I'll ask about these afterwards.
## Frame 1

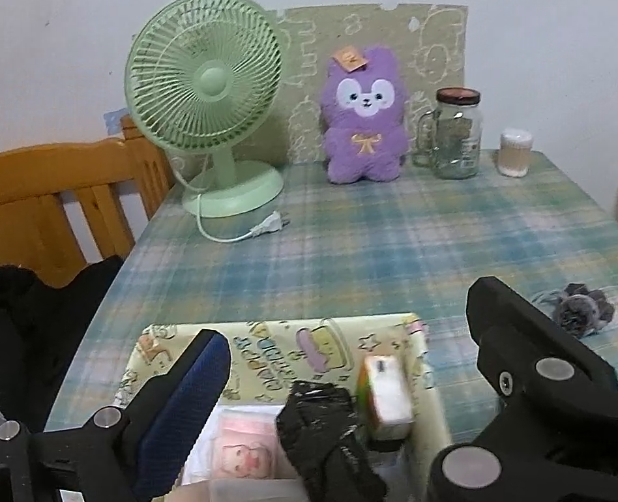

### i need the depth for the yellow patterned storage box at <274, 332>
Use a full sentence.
The yellow patterned storage box at <274, 332> lies at roughly 26.5 cm from the camera.

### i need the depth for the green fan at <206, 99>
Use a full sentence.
As far as I can tell, the green fan at <206, 99> is 45.9 cm from the camera.

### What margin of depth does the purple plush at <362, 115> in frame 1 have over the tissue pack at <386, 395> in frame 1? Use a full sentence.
The distance from the camera to the purple plush at <362, 115> in frame 1 minus the distance to the tissue pack at <386, 395> in frame 1 comes out to 35.8 cm.

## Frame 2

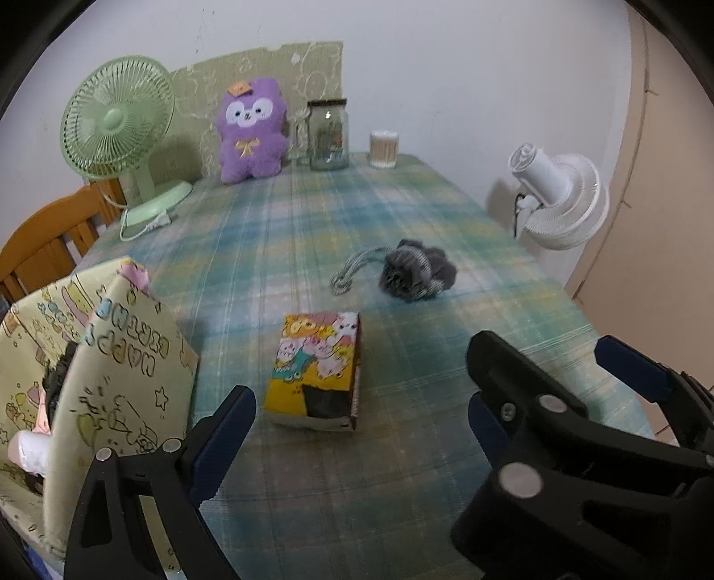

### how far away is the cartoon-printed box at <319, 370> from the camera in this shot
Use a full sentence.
From where the picture was taken, the cartoon-printed box at <319, 370> is about 15.0 cm away.

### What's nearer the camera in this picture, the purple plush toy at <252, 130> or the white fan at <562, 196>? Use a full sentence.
Between the purple plush toy at <252, 130> and the white fan at <562, 196>, the one closer to the camera is the purple plush toy.

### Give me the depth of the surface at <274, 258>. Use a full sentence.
From the lens, the surface at <274, 258> is about 26.8 cm away.

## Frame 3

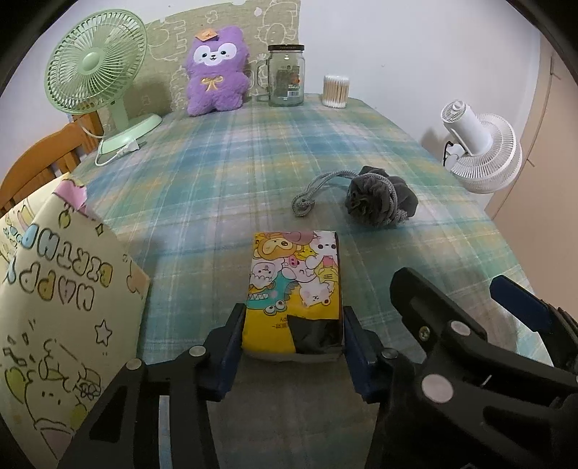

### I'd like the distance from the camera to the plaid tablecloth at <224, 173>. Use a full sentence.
The plaid tablecloth at <224, 173> appears at a camera distance of 22.0 cm.

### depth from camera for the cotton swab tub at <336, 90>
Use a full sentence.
The camera's distance to the cotton swab tub at <336, 90> comes out to 36.6 cm.

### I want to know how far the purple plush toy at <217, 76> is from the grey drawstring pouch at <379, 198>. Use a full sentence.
In the real scene, the purple plush toy at <217, 76> and the grey drawstring pouch at <379, 198> are separated by 41.3 cm, point to point.

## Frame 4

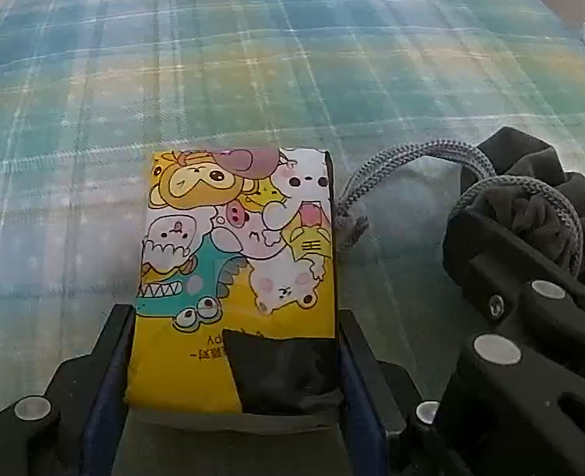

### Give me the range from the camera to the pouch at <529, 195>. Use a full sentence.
Along the camera's viewing axis, the pouch at <529, 195> is 11.7 cm out.

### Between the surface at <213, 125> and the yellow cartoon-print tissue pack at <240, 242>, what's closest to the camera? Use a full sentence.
Comparing the surface at <213, 125> and the yellow cartoon-print tissue pack at <240, 242>, the smaller distance from the camera belongs to the yellow cartoon-print tissue pack at <240, 242>.

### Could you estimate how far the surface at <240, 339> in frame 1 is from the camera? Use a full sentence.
The estimated depth of the surface at <240, 339> in frame 1 from the camera is 26.8 cm.

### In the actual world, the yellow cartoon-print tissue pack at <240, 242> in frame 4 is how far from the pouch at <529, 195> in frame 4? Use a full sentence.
The estimated distance from the pouch at <529, 195> in frame 4 to the yellow cartoon-print tissue pack at <240, 242> in frame 4 is 7.6 cm.

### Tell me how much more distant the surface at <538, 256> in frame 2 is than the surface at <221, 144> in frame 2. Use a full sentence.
The surface at <538, 256> in frame 2 is more remote from the camera than the surface at <221, 144> in frame 2 by 53.7 cm.

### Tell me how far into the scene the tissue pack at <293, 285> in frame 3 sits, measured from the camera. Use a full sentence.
The range from the camera to the tissue pack at <293, 285> in frame 3 is 11.1 cm.

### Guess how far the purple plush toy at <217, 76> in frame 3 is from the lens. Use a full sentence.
From where the picture was taken, the purple plush toy at <217, 76> in frame 3 is about 31.8 cm away.

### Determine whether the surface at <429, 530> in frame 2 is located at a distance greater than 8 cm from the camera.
yes

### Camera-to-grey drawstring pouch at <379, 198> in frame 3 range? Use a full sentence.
Measured from the camera, the grey drawstring pouch at <379, 198> in frame 3 is 14.4 cm away.

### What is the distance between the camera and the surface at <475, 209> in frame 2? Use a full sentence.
As far as I can tell, the surface at <475, 209> in frame 2 is 35.9 cm from the camera.

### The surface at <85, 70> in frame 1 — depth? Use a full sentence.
The depth of the surface at <85, 70> in frame 1 is 62.5 cm.

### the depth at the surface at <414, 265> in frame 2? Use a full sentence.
The surface at <414, 265> in frame 2 sits 20.1 cm from the camera.

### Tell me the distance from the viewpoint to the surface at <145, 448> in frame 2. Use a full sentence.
Measured from the camera, the surface at <145, 448> in frame 2 is 9.0 cm away.

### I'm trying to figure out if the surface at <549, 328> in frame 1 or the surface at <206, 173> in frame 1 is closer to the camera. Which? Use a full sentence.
Depth-wise, of the surface at <549, 328> in frame 1 and the surface at <206, 173> in frame 1, the nearer is the surface at <549, 328> in frame 1.

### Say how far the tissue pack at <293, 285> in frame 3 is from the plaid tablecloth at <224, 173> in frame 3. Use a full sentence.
The plaid tablecloth at <224, 173> in frame 3 lies at a distance from the tissue pack at <293, 285> in frame 3 of about 16.5 cm.

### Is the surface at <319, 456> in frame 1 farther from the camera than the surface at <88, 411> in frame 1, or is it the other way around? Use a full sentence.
Between the surface at <319, 456> in frame 1 and the surface at <88, 411> in frame 1, the more distant from the lens is the surface at <88, 411> in frame 1.

